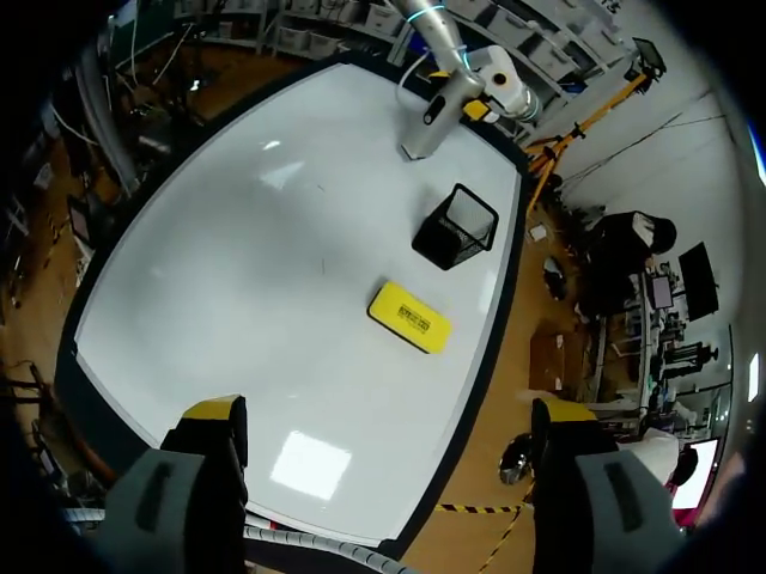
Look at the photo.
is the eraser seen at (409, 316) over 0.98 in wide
Yes
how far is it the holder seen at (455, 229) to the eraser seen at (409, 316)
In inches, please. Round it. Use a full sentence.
The real-world distance between the holder seen at (455, 229) and the eraser seen at (409, 316) is approximately 5 in.
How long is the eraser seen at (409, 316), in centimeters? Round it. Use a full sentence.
Based on the photo, the length of the eraser seen at (409, 316) is estimated at 11 cm.
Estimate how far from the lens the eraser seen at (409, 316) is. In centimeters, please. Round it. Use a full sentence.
From where the picture was taken, the eraser seen at (409, 316) is about 32 cm away.
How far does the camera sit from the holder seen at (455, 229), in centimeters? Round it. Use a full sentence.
The distance from the camera to the holder seen at (455, 229) is 30 cm.
